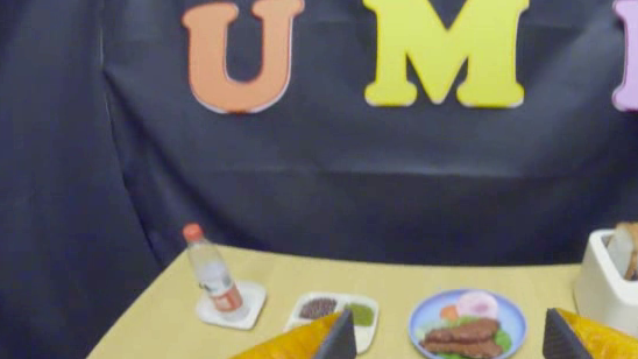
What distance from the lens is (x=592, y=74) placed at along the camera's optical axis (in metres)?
0.608

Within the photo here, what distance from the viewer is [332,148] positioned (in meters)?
0.863

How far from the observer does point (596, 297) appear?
453 millimetres

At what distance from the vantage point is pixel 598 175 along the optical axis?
2.234ft

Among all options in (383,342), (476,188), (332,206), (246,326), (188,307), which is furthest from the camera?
(332,206)

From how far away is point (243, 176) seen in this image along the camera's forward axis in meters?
0.955

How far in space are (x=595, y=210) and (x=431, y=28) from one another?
63.3 centimetres

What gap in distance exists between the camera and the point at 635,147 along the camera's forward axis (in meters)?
0.625

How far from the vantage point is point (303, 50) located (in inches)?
31.96

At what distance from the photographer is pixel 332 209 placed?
917 mm

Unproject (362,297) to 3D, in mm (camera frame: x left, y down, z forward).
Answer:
(-70, 259, 689)

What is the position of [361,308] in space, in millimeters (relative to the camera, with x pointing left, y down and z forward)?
(-64, 274, 663)

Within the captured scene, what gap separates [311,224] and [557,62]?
728 mm

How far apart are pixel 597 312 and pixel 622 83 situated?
563mm

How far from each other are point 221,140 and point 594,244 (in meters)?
0.865

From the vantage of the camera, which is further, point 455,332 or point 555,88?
point 555,88

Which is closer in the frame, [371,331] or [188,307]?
[371,331]

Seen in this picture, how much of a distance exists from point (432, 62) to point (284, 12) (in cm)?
37.2

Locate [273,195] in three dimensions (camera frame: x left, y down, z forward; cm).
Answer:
(11.9, 4.5, 95.0)

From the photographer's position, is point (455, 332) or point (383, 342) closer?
point (455, 332)

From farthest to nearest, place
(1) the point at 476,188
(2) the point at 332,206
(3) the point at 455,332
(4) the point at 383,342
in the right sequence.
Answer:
1. (2) the point at 332,206
2. (1) the point at 476,188
3. (4) the point at 383,342
4. (3) the point at 455,332

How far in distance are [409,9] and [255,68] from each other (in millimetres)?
386

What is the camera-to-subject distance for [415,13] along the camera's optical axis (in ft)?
2.323
